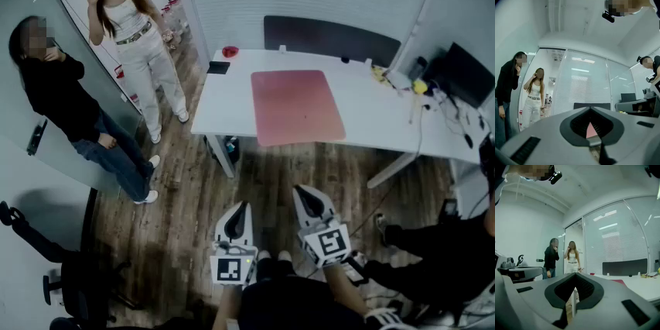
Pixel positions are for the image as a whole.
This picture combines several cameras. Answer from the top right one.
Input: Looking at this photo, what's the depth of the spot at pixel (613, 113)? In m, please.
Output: The depth of the spot at pixel (613, 113) is 0.07 metres.
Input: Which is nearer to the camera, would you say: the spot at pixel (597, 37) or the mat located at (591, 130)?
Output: Of the mat located at (591, 130) and the spot at pixel (597, 37), the one nearer the lens is the mat located at (591, 130).
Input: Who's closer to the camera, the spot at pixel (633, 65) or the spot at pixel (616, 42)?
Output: When the spot at pixel (633, 65) and the spot at pixel (616, 42) are compared by distance to the camera, the closer is the spot at pixel (633, 65).
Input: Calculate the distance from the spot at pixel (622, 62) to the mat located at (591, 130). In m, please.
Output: A straight line from the spot at pixel (622, 62) to the mat located at (591, 130) would be 2.36 metres long.
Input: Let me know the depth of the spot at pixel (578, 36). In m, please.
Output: The distance from the camera to the spot at pixel (578, 36) is 1.68 metres.
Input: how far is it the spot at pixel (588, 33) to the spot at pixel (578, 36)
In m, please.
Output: The distance of the spot at pixel (588, 33) from the spot at pixel (578, 36) is about 0.51 metres.
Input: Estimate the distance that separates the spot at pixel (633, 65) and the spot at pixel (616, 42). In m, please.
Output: A string stretched from the spot at pixel (633, 65) to the spot at pixel (616, 42) would measure 1.46 metres.
